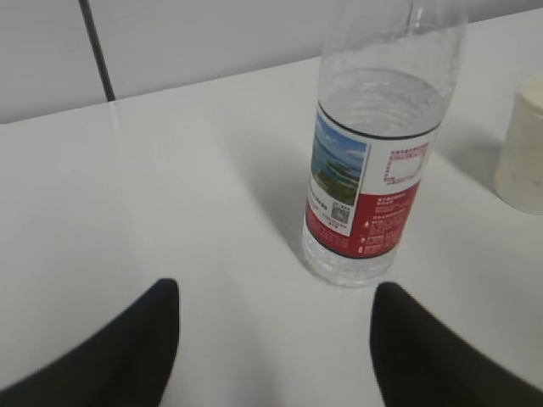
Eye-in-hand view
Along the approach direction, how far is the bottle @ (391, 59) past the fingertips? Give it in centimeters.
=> 8.0 centimeters
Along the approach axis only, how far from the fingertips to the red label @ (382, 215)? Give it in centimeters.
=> 9.5 centimeters
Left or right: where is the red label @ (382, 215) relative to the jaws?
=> right
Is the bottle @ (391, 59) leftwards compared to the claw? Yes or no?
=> no
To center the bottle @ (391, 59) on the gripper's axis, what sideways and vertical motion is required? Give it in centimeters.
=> right 4.7 centimeters, up 6.1 centimeters
